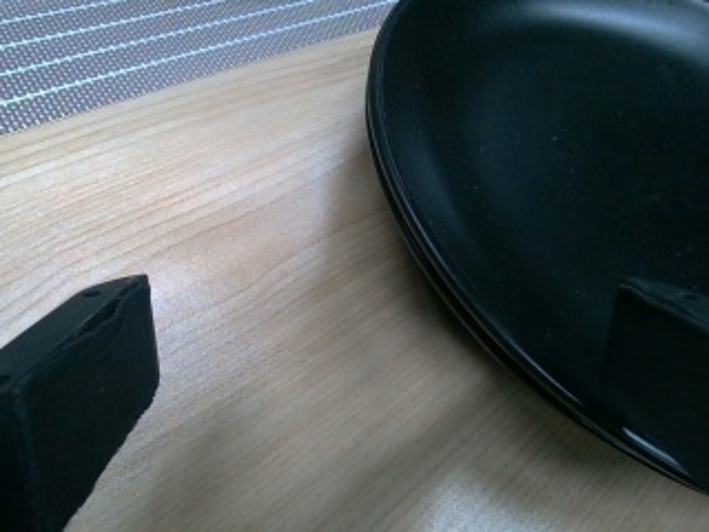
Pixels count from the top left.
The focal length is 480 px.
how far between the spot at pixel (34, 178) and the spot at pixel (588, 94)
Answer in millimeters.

Roughly 197 mm.

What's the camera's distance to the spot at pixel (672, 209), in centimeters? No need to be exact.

Roughly 18 cm.

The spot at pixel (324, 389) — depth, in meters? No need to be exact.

Roughly 0.12 m.

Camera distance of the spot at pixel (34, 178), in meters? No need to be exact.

Roughly 0.13 m.

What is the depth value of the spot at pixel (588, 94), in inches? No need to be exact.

Roughly 8 in.

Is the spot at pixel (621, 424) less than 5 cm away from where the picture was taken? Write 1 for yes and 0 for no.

0

